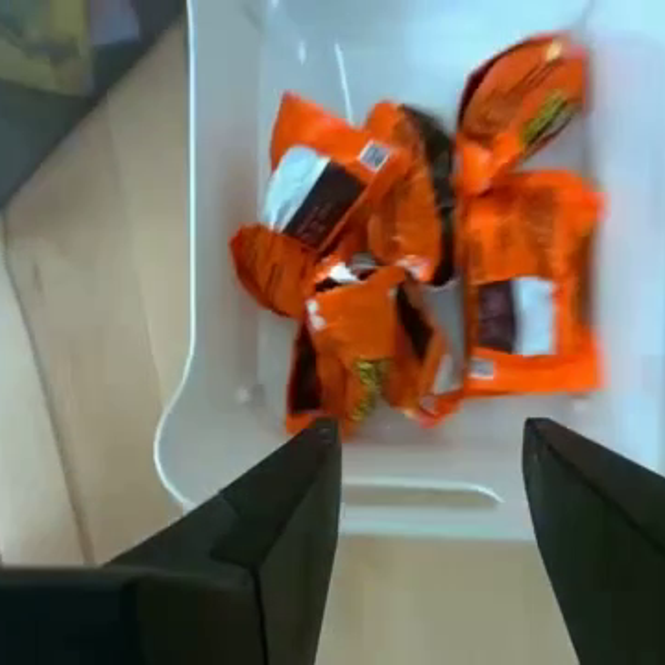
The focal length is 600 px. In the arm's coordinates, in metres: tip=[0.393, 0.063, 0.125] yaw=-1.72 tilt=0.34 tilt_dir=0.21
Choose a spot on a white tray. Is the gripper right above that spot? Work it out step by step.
White tray: at (351, 52)
Going straight down, the gripper lands at: (446, 382)
Offset right in the image ≈ -0.035 m
Offset up in the image ≈ 0.123 m
Image right, in the arm's axes = (cos(yaw), sin(yaw)) = (cos(-1.72), sin(-1.72)) = (-0.149, -0.989)
Image up, in the arm's axes = (-sin(yaw), cos(yaw)) = (0.989, -0.149)
Move = offset right · image right + offset up · image up = -0.035 · (-0.149, -0.989) + 0.123 · (0.989, -0.149) = (0.127, 0.016) m
Goal = tip + move = (0.393, 0.063) + (0.127, 0.016) = (0.520, 0.079) m
Distance to move = √(0.127² + 0.016²) = 0.128 m
Lined up (within 0.02 m)? 0.128 ≥ 0.02, so no
